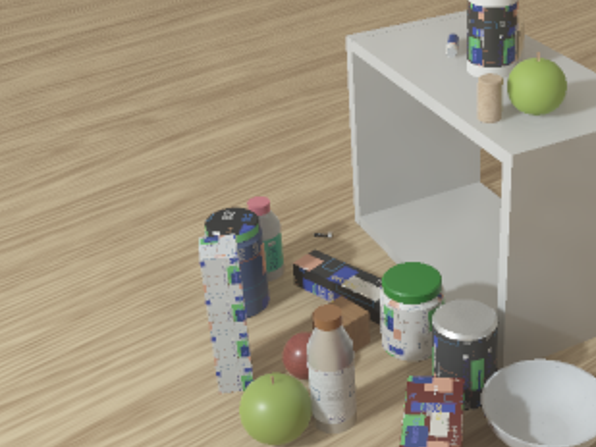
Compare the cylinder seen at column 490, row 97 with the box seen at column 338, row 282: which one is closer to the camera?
cylinder
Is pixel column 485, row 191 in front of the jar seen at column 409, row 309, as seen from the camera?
no
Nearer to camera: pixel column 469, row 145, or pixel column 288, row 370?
pixel column 288, row 370
